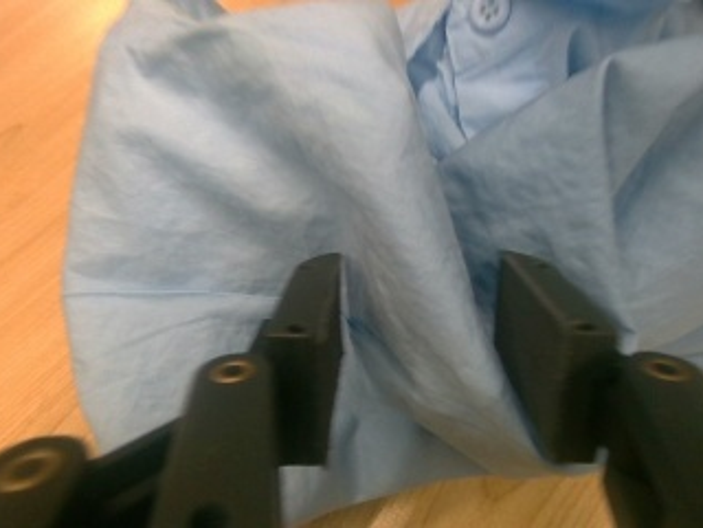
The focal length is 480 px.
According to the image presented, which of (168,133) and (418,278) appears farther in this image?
(168,133)

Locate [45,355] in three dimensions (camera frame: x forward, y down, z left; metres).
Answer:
(0.182, 0.034, 0.115)

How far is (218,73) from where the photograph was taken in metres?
0.114

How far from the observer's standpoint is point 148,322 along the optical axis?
0.399 ft

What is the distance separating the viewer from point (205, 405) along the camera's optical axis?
0.062m

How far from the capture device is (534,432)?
0.086 m

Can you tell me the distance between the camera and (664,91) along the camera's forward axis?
0.309ft

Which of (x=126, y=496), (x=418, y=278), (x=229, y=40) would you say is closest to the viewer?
(x=126, y=496)

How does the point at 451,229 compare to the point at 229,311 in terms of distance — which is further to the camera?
the point at 229,311

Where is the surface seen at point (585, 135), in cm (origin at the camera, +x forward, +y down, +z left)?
(9.3, -2.6, -4.7)

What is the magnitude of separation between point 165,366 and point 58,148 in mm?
177

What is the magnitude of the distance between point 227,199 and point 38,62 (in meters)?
0.237

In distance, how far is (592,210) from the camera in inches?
3.74

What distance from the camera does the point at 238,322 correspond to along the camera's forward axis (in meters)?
0.121

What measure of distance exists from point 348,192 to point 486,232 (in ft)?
0.127

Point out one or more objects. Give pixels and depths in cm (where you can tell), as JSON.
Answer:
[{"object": "shirt button", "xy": [488, 16]}, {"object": "fabric", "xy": [238, 166], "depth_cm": 11.8}]

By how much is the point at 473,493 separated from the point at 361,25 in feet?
0.418

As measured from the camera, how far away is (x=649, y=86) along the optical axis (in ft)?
0.310
